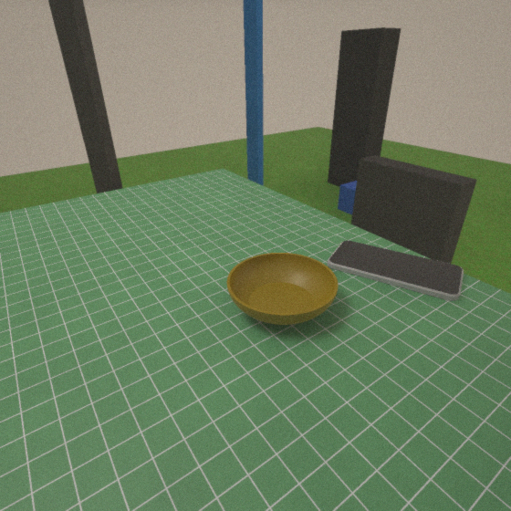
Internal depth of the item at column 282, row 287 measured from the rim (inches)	1.0
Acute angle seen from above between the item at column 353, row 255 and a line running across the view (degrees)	31
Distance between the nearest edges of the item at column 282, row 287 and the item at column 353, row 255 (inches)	1.6
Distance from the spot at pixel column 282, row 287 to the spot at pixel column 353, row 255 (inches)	4.3
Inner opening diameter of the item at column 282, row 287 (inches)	4.1
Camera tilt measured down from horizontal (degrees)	30
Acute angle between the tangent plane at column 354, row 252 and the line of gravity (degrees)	90
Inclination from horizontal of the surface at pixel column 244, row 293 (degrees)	38
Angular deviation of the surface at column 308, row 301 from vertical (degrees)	88
